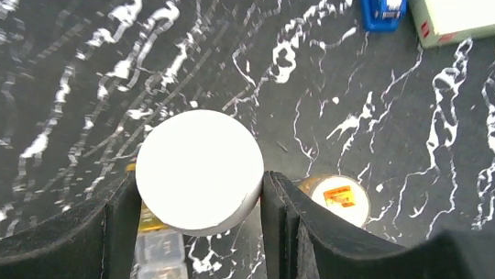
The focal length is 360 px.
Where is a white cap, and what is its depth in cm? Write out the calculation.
Position in the image: (200, 168)
Edges: (144, 201), (257, 145)
Size in pixels = sqrt((257 - 144)^2 + (201 - 145)^2) = 126 px
True size ≈ 4.2 cm
Depth = focal length * true size / size in pixels = 360 * 4.2 / 126 = 12.0 cm
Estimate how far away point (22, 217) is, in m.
0.327
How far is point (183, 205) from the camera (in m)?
0.118
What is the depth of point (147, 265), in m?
0.296
